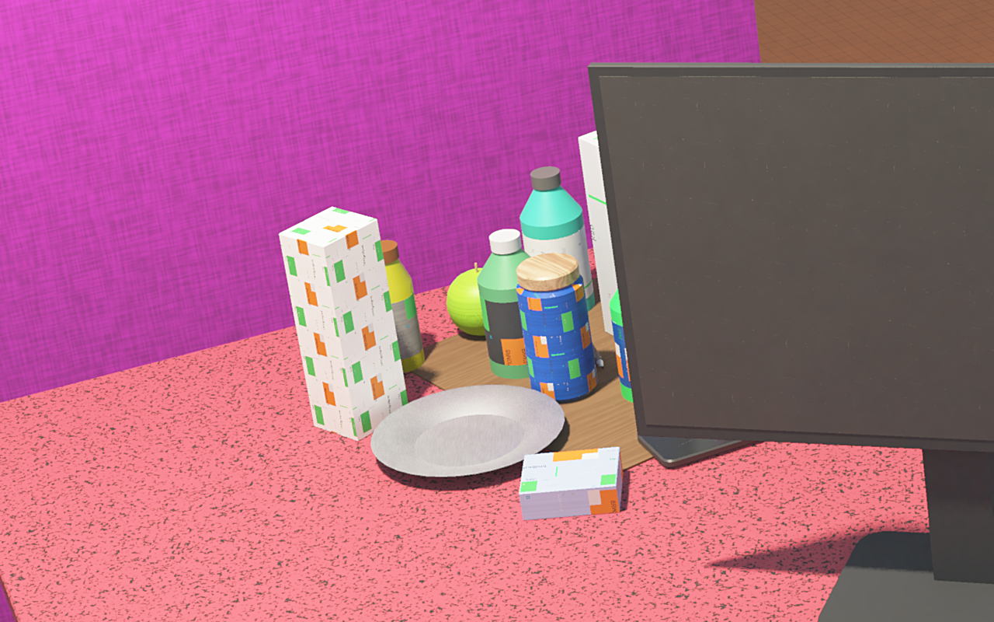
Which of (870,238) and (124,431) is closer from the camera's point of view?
(870,238)

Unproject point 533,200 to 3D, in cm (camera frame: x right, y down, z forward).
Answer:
(3.7, -11.2, 321.4)

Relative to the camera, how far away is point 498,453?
2.99 m

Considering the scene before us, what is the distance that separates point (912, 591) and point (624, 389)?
19.36 inches

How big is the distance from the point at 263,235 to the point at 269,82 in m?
0.17

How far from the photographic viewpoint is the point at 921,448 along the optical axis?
2.60 meters

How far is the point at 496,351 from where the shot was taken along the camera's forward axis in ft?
10.28

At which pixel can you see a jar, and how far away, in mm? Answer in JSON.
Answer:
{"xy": [556, 326], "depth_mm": 3034}

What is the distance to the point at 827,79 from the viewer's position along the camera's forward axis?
2480 mm

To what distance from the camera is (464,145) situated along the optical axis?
11.568ft

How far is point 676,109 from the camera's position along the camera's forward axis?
2.54 meters

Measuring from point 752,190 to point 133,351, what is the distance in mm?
1133

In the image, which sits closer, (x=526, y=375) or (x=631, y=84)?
(x=631, y=84)

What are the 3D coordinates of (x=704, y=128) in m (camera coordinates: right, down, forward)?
(0.166, -0.145, 2.537)

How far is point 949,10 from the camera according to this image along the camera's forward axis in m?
6.03

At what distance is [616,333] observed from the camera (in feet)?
9.96

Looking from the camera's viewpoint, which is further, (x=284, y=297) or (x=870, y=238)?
(x=284, y=297)

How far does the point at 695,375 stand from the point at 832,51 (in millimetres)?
3354
